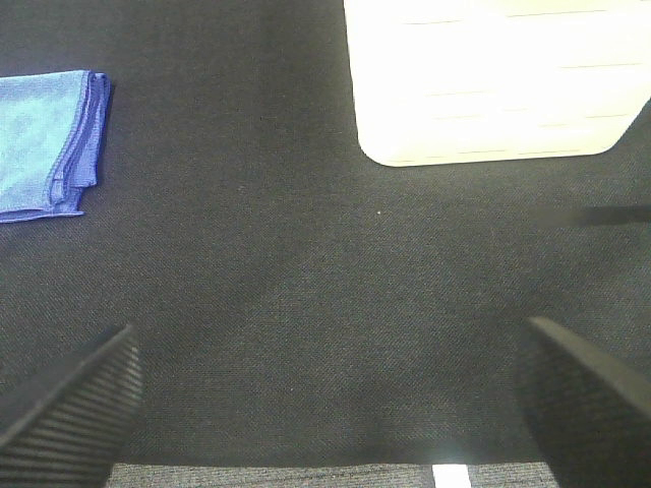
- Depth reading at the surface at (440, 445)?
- Roughly 31.3 cm.
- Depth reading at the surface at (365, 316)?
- Roughly 36.0 cm.
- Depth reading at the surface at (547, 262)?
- Roughly 37.9 cm.
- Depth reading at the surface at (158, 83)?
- Roughly 49.6 cm.
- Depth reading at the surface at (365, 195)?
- Roughly 41.7 cm.
